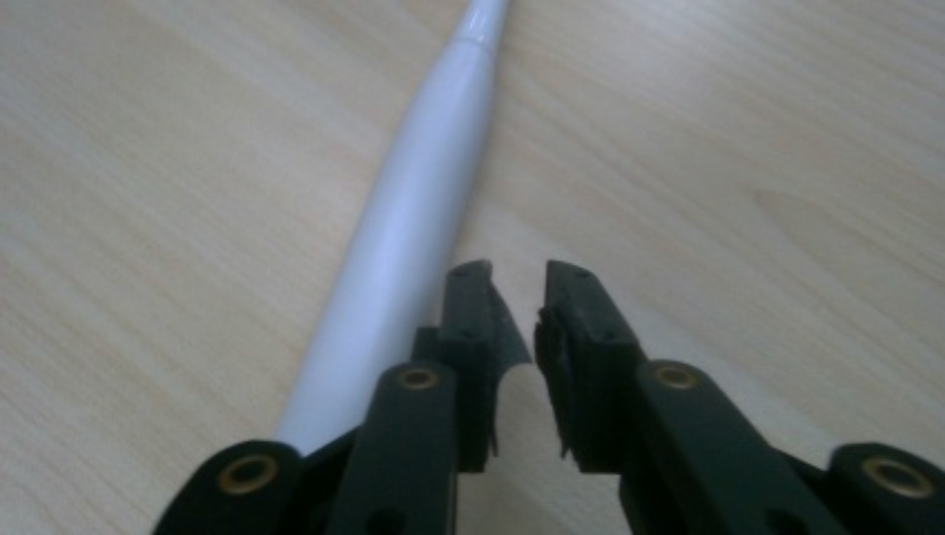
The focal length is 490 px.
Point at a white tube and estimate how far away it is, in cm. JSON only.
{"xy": [388, 284], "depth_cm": 11.4}
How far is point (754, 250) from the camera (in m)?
0.15
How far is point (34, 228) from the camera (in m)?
0.14
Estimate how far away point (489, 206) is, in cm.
14.7
